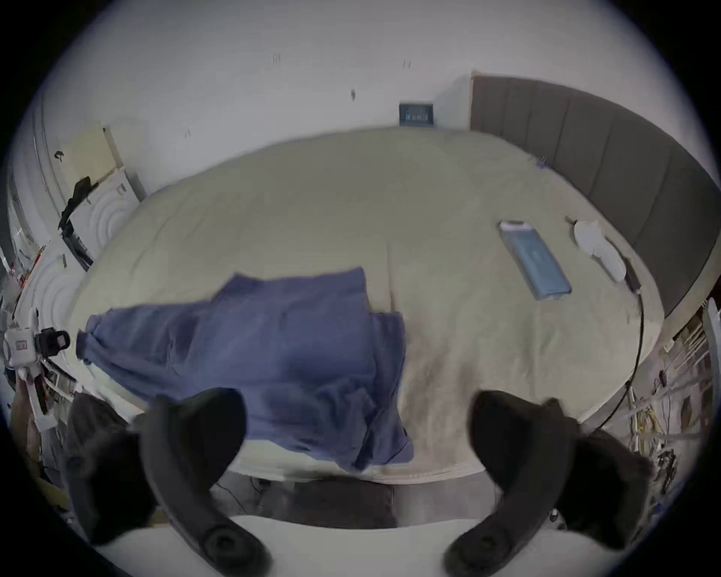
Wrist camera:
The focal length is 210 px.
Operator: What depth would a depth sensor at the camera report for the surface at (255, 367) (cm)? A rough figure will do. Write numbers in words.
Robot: eighteen centimetres
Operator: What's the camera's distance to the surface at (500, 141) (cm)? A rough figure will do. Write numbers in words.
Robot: fifty-seven centimetres
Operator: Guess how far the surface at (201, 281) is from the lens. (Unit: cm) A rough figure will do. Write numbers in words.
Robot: thirty centimetres
